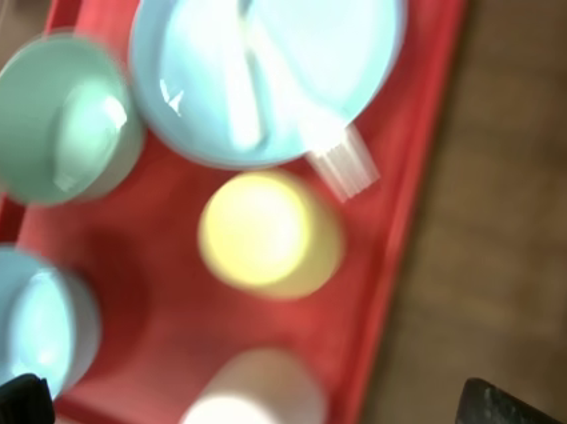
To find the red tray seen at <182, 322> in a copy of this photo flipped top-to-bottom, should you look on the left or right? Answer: left
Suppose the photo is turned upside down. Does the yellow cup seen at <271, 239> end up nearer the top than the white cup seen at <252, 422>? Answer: no
